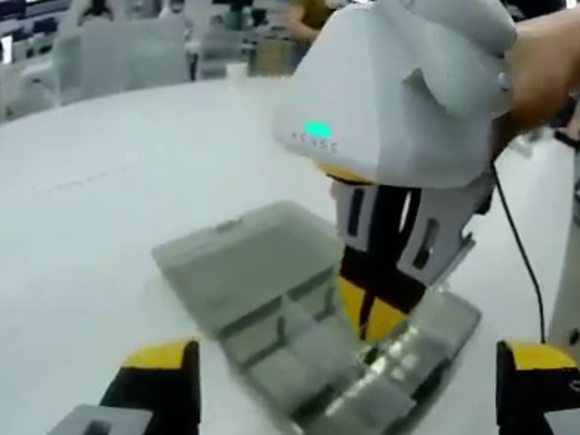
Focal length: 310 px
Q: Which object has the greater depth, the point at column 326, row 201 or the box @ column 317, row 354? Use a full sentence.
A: Of the point at column 326, row 201 and the box @ column 317, row 354, the one with the larger depth is the point at column 326, row 201.
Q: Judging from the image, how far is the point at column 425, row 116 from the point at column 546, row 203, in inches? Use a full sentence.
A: The straight-line distance between the point at column 425, row 116 and the point at column 546, row 203 is 25.3 inches.
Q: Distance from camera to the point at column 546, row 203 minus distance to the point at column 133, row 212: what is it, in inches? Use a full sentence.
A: Relative to the camera, the point at column 546, row 203 is deeper than the point at column 133, row 212 by 5.1 inches.
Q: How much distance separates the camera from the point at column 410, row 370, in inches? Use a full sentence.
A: The point at column 410, row 370 appears at a camera distance of 8.4 inches.
